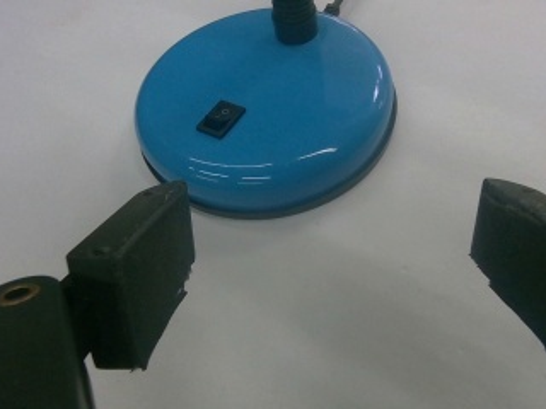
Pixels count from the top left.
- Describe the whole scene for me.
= A round, glossy blue base, probably a desk lamp's, sits on a pale surface with a dark stem rising out of frame and a cord behind it. There's a black rocker switch on top of the base. Dark gripper fingers come in from the left and right edges, with nothing held between them.
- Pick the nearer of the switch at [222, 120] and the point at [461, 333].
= point at [461, 333]
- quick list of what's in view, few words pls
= Blue lamp-like base, gripper fingers, pale tabletop
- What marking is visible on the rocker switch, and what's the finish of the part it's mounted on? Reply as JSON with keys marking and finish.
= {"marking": "small circle", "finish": "glossy"}
